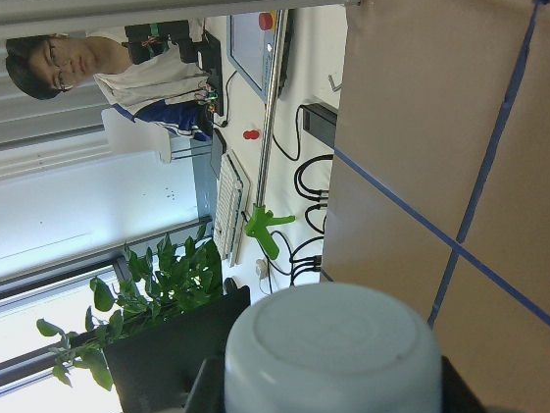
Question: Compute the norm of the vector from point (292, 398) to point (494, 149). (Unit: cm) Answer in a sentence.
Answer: The vector from point (292, 398) to point (494, 149) has a length of 39.2 centimetres.

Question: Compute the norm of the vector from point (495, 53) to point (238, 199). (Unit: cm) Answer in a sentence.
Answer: The vector from point (495, 53) to point (238, 199) has a length of 89.4 centimetres.

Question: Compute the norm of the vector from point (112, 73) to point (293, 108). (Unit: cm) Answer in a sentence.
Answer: The vector from point (112, 73) to point (293, 108) has a length of 80.6 centimetres.

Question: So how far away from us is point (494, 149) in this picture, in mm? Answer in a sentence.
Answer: Point (494, 149) lies at roughly 421 millimetres from the camera.

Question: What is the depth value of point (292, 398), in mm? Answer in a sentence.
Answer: Point (292, 398) sits 100 millimetres from the camera.

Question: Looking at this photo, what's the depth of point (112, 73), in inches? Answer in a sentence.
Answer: The camera sees point (112, 73) at a depth of 56.5 inches.

